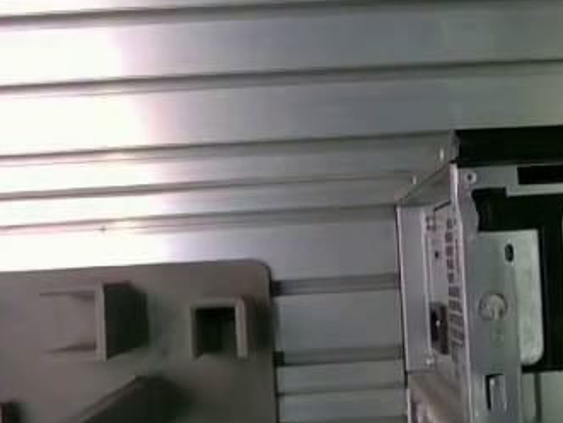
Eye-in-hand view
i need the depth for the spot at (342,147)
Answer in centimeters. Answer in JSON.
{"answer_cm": 38.7}

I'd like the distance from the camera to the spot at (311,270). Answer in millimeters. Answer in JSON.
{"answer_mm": 381}

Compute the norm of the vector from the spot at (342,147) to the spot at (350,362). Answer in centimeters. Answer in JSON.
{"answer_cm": 12.2}

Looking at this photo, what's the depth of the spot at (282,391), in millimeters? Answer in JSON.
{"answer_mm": 377}

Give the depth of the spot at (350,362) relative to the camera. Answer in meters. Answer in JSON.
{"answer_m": 0.376}

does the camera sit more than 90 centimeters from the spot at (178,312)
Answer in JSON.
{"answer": false}

